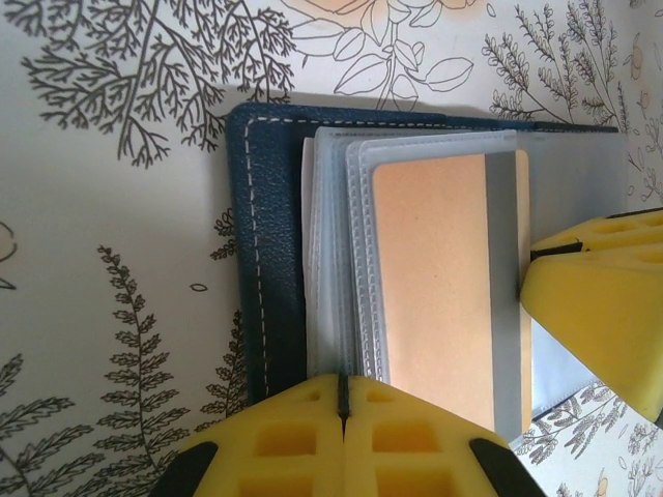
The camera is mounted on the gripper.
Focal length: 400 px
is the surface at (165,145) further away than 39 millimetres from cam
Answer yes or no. yes
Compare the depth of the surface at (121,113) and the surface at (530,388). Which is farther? the surface at (530,388)
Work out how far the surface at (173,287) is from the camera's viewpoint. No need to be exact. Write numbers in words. seventy-seven millimetres
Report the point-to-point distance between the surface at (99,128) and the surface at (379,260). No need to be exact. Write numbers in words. fifty-eight millimetres
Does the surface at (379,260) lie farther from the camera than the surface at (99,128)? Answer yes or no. yes
